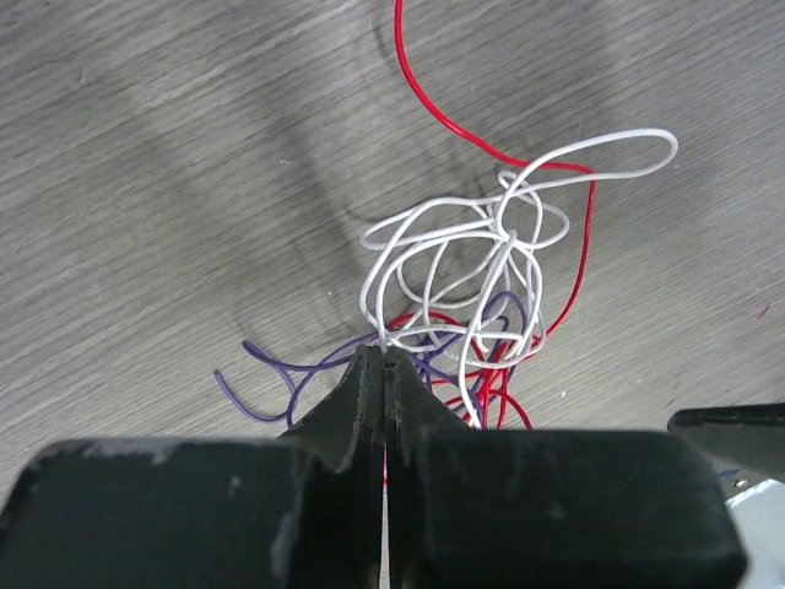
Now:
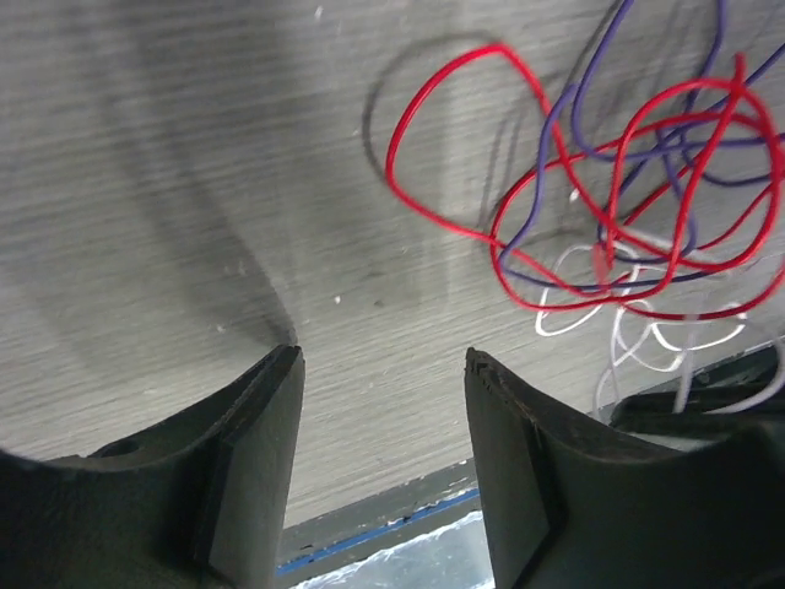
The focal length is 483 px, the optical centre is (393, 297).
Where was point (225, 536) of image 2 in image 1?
on the gripper
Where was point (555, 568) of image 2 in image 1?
on the gripper
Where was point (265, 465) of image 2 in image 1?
on the gripper
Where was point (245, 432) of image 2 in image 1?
on the gripper
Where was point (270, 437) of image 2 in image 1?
on the gripper
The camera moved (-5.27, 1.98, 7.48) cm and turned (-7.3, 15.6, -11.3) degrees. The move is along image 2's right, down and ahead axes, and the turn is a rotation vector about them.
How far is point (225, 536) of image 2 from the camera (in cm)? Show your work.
Match in image 1: it moves with the camera, so can't triangulate
Depth ~ 7.8 cm
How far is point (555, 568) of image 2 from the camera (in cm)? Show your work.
Match in image 1: it moves with the camera, so can't triangulate
Depth ~ 7.4 cm
